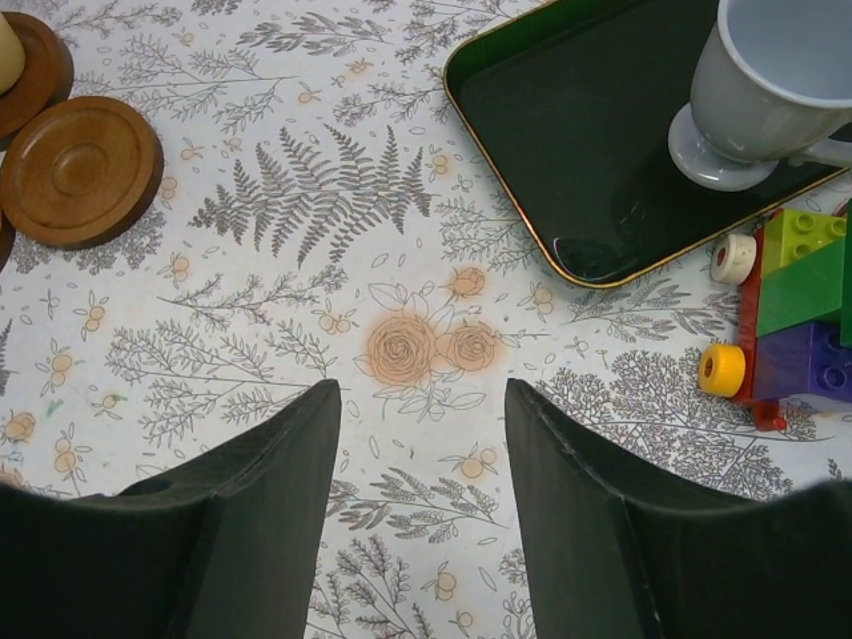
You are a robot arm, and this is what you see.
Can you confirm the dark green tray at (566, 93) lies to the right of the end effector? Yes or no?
yes
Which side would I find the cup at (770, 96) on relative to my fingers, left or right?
right
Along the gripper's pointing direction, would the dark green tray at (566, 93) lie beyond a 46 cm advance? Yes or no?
no
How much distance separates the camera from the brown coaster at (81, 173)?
34.8 cm
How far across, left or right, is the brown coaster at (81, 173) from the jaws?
23.1 cm to the left
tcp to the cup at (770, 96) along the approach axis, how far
12.9 cm
